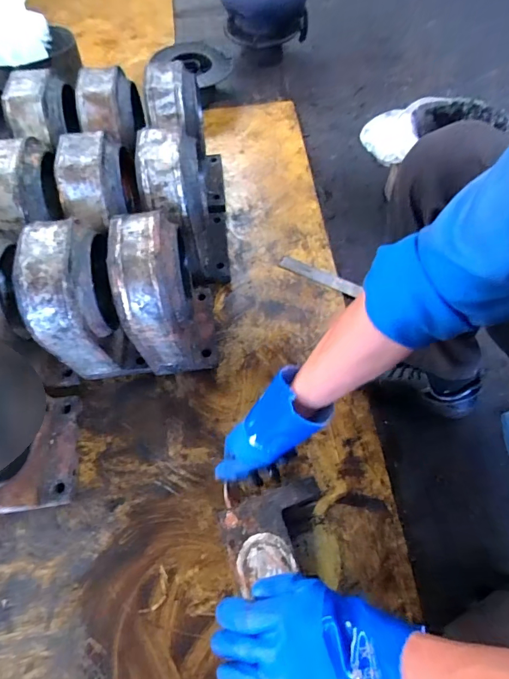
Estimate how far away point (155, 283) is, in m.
0.682
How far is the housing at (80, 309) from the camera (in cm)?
73.3
